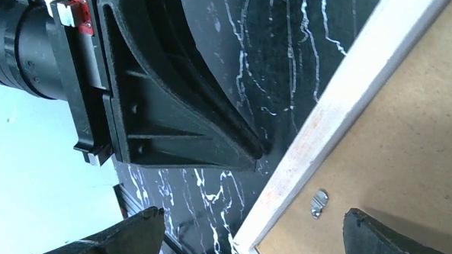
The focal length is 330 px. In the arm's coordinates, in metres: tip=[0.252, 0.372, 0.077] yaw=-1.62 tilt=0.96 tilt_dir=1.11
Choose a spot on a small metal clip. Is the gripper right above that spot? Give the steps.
Small metal clip: at (320, 200)
Where the gripper would land: (323, 180)
Error right in the picture ~ -0.001 m
Error up in the picture ~ -0.014 m
Picture right, in the arm's axes = (cos(yaw), sin(yaw)) = (cos(-1.62), sin(-1.62)) = (-0.049, -0.999)
Picture up, in the arm's axes = (-sin(yaw), cos(yaw)) = (0.999, -0.049)
Move = error right * picture right + error up * picture up = -0.001 * (-0.049, -0.999) + (-0.014) * (0.999, -0.049) = (-0.014, 0.002) m
New position = tip + move = (0.252, 0.372) + (-0.014, 0.002) = (0.238, 0.374) m
Length of the move = sqrt((-0.014)**2 + 0.002**2) = 0.014 m
Lined up (within 0.02 m)? 0.014 < 0.02, so yes
